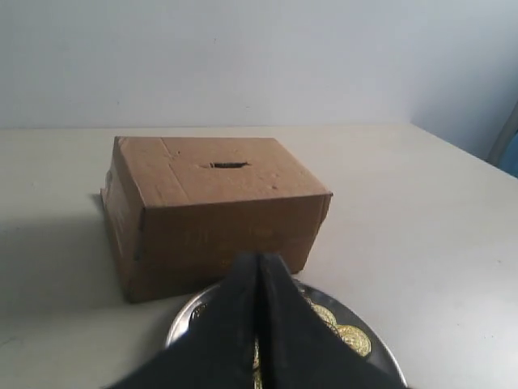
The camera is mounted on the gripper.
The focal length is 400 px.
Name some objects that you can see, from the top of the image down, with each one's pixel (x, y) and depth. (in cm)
blue plastic object: [508, 162], 129.4 cm
brown cardboard box: [178, 211], 32.6 cm
round metal tray: [380, 356], 36.1 cm

